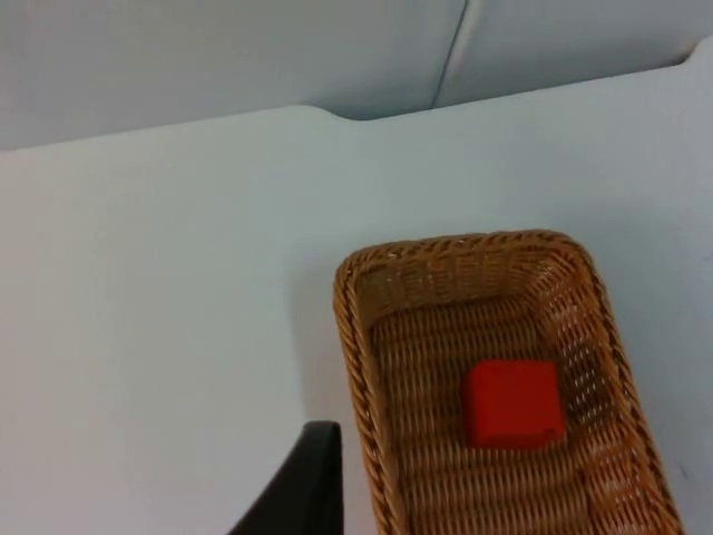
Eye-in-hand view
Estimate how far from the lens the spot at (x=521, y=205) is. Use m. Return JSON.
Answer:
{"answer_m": 0.577}
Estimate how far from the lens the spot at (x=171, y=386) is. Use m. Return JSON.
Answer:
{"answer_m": 0.472}
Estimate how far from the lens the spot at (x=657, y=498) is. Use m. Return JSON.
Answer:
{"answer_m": 0.421}
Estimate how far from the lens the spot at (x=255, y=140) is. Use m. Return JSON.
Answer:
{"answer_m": 0.570}
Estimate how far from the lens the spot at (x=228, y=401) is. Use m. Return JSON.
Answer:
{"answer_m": 0.473}
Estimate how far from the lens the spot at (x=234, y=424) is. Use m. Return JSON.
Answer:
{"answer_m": 0.467}
